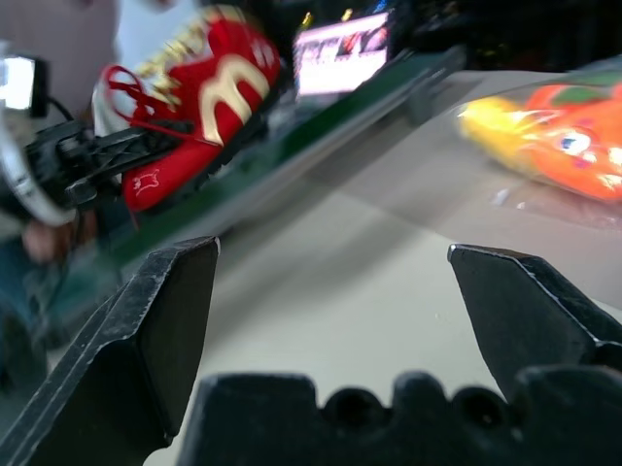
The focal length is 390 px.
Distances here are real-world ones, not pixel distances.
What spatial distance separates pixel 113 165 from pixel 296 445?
263 millimetres

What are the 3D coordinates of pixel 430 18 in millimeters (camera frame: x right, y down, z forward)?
(315, -543, 982)

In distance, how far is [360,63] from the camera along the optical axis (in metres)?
0.83

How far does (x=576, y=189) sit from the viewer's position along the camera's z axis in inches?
12.16

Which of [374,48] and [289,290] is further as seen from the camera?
[374,48]

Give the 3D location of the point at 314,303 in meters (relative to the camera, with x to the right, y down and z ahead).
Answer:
(0.007, 0.066, 0.354)

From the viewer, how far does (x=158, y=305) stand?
6.4 centimetres

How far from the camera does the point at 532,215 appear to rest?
1.135 ft

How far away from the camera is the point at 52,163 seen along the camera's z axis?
0.811ft

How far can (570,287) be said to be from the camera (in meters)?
0.07

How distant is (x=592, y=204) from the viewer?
12.87 inches

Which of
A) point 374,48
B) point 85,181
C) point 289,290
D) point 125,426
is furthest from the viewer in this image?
point 374,48

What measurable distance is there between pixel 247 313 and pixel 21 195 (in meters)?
0.21

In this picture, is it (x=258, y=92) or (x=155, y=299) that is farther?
(x=258, y=92)

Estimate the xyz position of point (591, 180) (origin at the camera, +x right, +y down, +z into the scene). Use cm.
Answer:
(21.6, -3.9, 29.2)

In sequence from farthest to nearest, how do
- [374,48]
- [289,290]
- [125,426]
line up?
[374,48] → [289,290] → [125,426]

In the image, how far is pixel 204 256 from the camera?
0.305 ft

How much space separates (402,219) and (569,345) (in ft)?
1.14

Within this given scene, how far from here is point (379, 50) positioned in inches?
31.25

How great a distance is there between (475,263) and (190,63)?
0.853ft

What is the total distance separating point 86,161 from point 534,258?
267mm

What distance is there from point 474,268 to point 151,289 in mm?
71

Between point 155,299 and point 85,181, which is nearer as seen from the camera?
point 155,299
